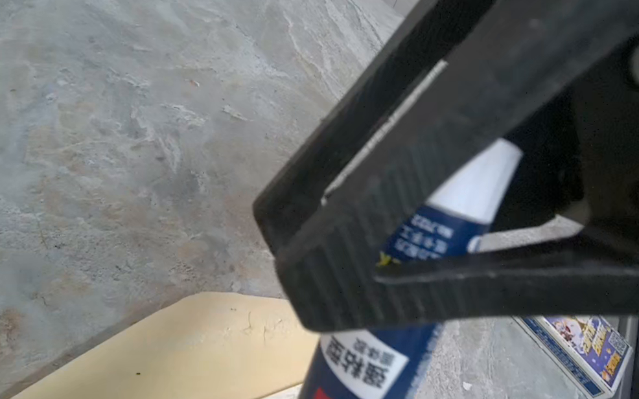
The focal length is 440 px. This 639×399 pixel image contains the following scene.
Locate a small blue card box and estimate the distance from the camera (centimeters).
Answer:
[580, 349], 31.5 centimeters

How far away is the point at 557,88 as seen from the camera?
0.202ft

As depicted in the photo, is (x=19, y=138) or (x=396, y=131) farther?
(x=19, y=138)

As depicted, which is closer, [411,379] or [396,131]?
[396,131]

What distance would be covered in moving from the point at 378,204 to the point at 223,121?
30.8 centimetres

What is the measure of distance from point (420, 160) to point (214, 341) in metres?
0.208

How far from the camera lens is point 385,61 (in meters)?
0.097

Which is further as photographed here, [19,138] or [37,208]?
[19,138]

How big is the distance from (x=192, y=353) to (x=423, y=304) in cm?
19.3

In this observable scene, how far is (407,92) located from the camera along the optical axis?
9.9cm

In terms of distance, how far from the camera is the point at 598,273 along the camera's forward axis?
0.074 meters

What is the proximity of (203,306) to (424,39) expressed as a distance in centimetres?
20.5

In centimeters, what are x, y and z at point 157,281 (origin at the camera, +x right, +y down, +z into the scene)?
(-9.5, 4.6, 25.6)

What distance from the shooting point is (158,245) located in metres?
0.272

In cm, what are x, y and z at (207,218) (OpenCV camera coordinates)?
(-7.6, 1.4, 29.6)

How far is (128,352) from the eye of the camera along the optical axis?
226mm

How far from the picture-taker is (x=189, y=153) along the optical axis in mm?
327

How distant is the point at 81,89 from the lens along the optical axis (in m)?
0.330
